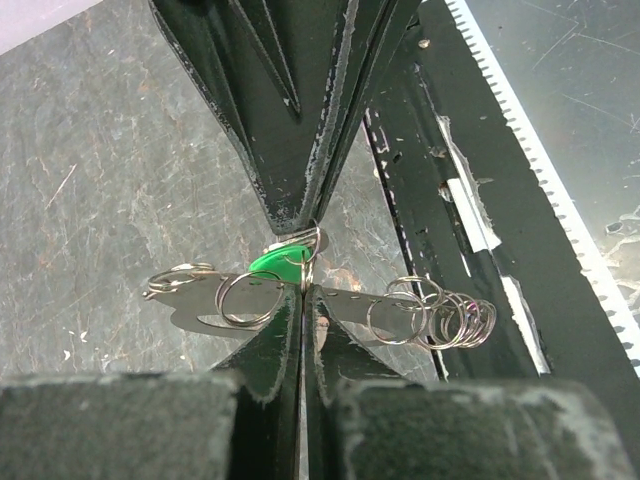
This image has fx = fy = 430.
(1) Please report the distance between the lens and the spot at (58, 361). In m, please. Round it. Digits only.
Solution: 0.43
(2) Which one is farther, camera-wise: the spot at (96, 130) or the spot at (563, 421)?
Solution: spot at (96, 130)
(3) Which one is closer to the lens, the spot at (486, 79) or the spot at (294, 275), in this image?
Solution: spot at (294, 275)
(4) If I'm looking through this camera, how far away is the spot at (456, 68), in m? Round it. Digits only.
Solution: 0.41
